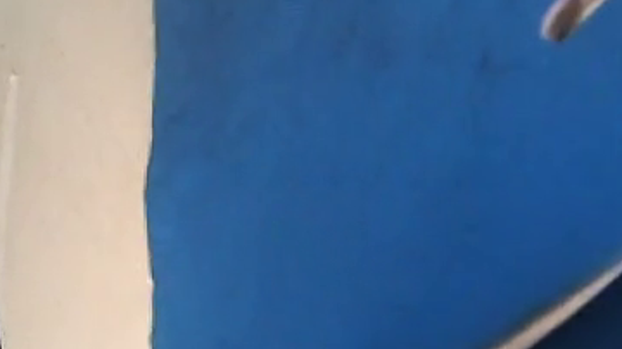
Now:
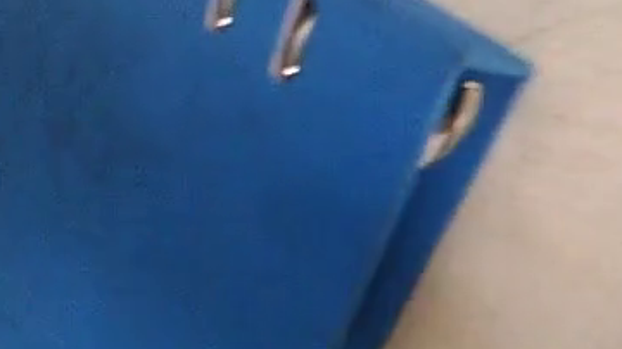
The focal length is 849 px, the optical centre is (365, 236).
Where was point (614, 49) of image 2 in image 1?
out of view
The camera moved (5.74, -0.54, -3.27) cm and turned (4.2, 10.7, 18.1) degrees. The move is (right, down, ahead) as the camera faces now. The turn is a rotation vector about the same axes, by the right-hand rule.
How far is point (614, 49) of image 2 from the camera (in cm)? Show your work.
In image 1: out of view, so can't triangulate
Depth ≈ 12.6 cm
